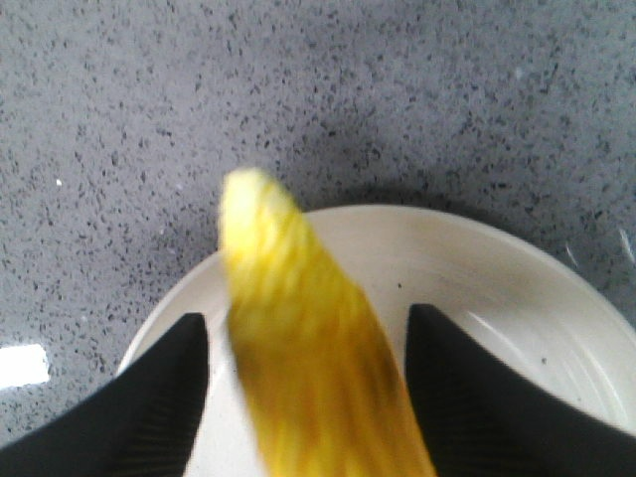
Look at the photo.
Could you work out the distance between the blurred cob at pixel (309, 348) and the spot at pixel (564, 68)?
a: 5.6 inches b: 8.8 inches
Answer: a
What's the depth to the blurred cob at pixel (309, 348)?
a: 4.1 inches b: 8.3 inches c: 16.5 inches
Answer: a
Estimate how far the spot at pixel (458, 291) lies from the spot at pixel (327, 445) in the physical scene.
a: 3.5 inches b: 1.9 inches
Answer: a
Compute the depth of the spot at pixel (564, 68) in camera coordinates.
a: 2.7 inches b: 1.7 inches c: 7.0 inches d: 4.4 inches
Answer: c
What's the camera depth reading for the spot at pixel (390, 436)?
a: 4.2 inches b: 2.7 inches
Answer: a
